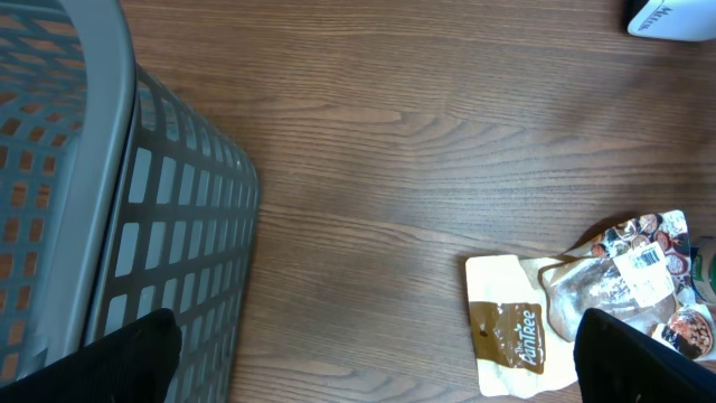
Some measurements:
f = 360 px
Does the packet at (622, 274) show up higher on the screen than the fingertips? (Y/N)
Y
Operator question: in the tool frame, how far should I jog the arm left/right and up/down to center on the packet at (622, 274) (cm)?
24.4 centimetres right / 13.4 centimetres down
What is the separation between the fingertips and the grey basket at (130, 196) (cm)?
Approximately 13.2 centimetres
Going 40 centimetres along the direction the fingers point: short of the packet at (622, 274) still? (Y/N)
N
